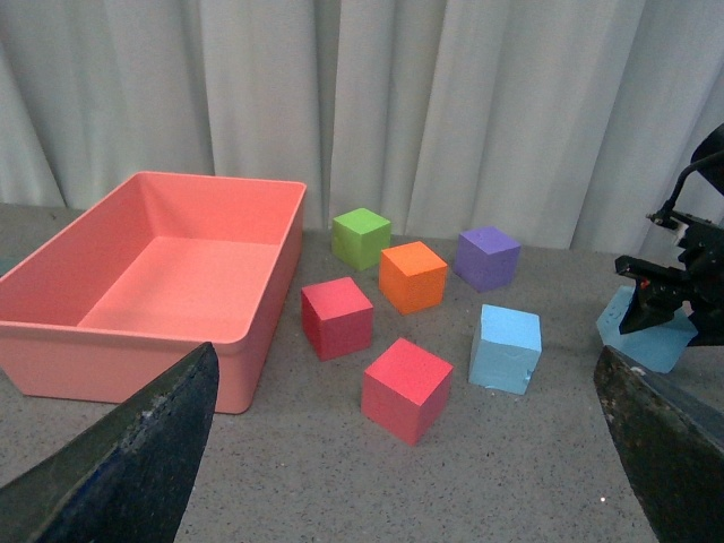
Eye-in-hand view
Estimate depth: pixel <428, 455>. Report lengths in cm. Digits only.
39.7
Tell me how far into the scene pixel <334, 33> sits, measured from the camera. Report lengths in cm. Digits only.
59.1
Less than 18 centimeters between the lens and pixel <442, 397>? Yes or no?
no
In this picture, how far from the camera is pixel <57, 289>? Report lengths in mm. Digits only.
471
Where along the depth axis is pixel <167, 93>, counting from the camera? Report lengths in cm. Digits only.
63.6
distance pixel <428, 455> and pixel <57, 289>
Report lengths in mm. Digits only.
412
